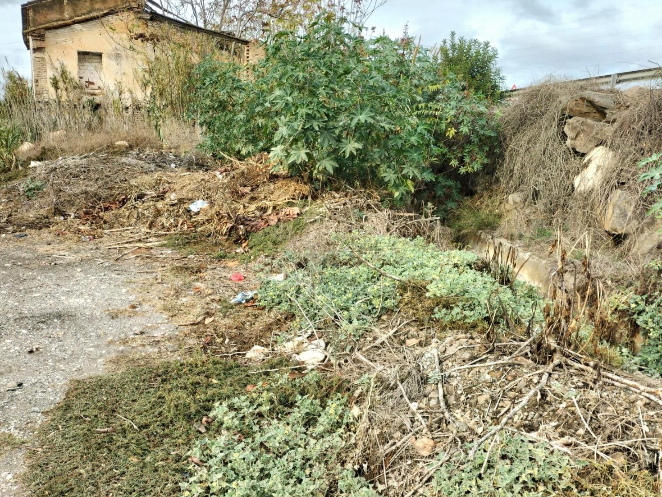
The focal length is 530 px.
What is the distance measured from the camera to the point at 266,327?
3679 mm

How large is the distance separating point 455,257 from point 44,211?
532 centimetres

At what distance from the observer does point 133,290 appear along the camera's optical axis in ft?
14.3

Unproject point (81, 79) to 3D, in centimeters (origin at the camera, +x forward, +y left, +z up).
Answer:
(1440, 671, 454)

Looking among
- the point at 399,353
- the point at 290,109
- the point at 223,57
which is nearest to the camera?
the point at 399,353

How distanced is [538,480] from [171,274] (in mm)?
3555

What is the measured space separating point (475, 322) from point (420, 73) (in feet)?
15.6

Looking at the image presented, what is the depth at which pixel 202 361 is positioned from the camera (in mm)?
3182

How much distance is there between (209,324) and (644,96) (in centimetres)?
566

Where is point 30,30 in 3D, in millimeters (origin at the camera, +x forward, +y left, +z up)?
(13897, 7769, 5623)

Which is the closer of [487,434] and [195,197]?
[487,434]

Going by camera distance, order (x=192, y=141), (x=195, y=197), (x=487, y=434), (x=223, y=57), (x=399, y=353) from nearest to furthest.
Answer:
(x=487, y=434)
(x=399, y=353)
(x=195, y=197)
(x=192, y=141)
(x=223, y=57)

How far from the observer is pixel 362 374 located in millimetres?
2902

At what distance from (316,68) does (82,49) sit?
39.0ft

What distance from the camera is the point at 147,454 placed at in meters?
2.45

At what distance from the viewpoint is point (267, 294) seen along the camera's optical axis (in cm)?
404

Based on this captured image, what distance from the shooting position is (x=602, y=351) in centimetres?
305

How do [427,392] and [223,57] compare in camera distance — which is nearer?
[427,392]

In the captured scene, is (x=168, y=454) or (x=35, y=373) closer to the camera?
(x=168, y=454)

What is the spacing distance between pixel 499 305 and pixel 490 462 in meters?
1.24

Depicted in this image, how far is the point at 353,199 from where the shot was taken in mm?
5428

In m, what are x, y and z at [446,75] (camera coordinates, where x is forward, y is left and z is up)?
(7.34, -1.62, 2.42)

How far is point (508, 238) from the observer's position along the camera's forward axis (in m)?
6.75
